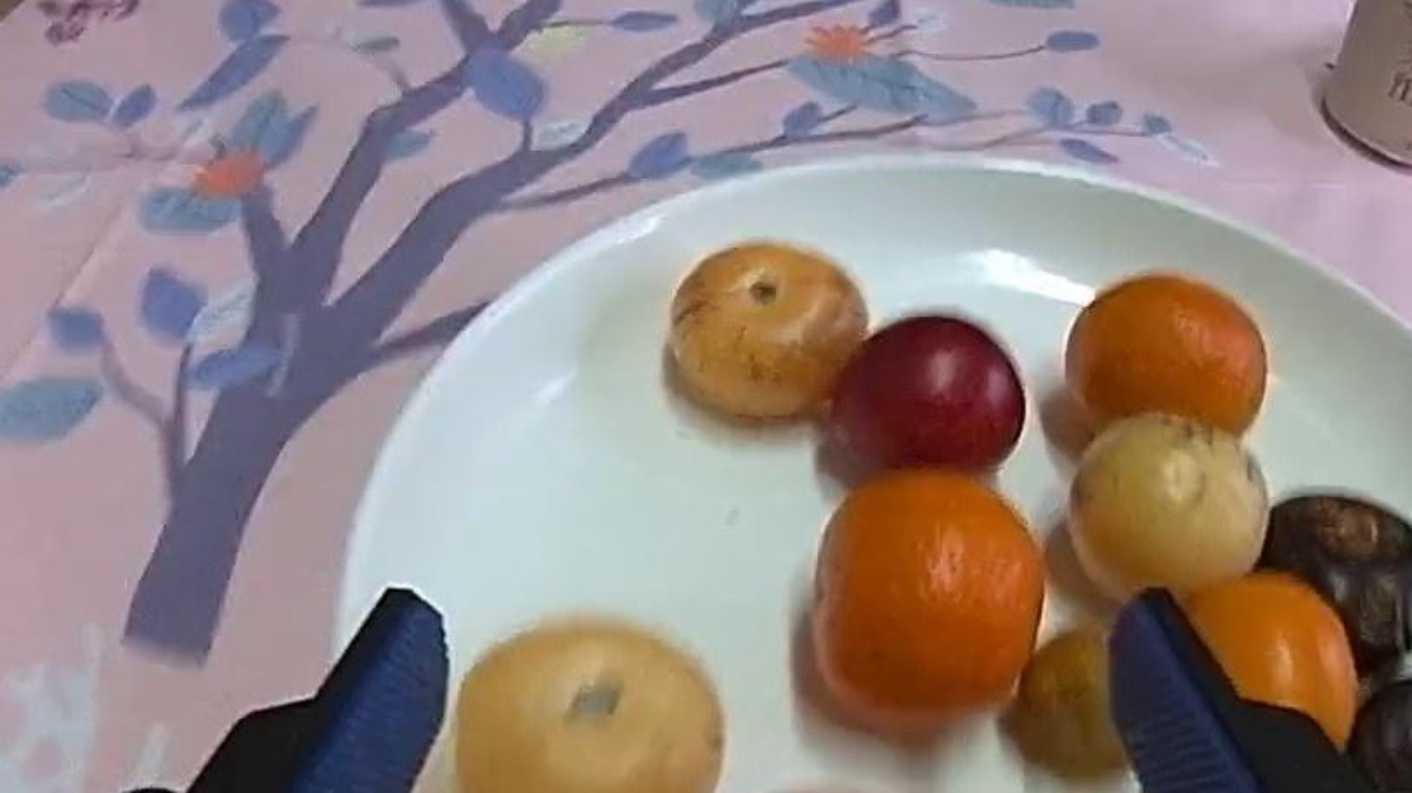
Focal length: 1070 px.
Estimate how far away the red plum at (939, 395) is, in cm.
22.1
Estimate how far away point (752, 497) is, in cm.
23.0
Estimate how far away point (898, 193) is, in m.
0.279
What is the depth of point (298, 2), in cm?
40.6
